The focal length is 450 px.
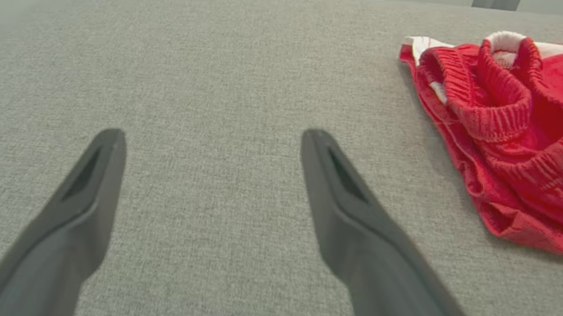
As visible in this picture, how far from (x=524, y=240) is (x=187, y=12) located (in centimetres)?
32.2

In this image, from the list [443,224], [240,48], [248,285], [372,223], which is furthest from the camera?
[240,48]

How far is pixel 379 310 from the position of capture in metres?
0.07

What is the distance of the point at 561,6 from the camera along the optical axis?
79.7 cm

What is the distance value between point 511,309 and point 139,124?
0.711 ft

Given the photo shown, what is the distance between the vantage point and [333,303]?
212mm

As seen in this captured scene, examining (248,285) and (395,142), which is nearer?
(248,285)

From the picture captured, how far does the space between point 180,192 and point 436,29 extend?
293 mm

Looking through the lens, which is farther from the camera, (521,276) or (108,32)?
(108,32)

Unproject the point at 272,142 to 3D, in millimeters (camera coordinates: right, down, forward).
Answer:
(-6, -10, 277)

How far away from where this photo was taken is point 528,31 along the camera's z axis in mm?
438

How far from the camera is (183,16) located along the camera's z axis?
405mm

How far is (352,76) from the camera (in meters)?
0.34

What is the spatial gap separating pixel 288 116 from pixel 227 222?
94 millimetres

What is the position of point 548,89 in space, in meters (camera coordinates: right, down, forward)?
(0.135, -0.036, 0.252)

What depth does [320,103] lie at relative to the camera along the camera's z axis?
0.31 meters

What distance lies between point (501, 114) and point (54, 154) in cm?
24.6

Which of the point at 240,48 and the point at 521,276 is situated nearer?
the point at 521,276

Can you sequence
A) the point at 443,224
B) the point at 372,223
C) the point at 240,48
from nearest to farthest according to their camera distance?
the point at 372,223 → the point at 443,224 → the point at 240,48

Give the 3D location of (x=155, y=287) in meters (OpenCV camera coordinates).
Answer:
(-0.058, 0.060, 0.204)

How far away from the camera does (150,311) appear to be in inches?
7.72

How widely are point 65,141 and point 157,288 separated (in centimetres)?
12.0

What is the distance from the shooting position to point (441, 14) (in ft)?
1.50
